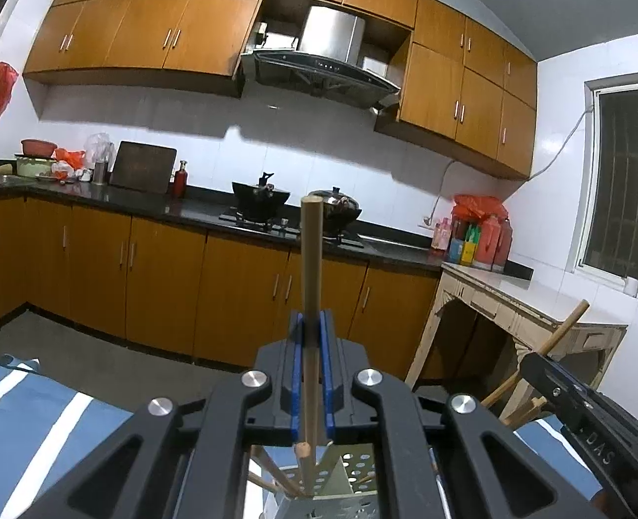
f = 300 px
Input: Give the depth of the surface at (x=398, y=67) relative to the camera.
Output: roughly 1548 millimeters
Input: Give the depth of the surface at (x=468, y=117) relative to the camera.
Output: roughly 1544 millimeters
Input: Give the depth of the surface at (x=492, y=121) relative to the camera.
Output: roughly 1577 millimeters
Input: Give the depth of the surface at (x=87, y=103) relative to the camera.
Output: roughly 1445 millimeters
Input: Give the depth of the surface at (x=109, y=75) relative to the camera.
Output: roughly 1258 millimeters
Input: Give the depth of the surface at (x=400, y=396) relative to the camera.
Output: roughly 72 millimeters
